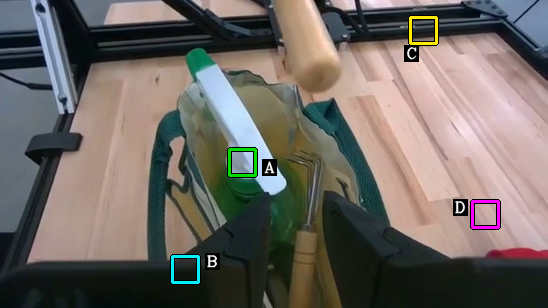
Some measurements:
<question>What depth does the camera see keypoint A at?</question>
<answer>15.5 centimetres.</answer>
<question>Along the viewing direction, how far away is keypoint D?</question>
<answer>31.2 centimetres.</answer>
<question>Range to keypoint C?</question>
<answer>49.5 centimetres.</answer>
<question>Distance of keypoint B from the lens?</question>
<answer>3.5 centimetres.</answer>
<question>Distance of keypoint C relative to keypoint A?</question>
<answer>50.2 centimetres.</answer>
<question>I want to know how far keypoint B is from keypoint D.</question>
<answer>37.9 centimetres.</answer>
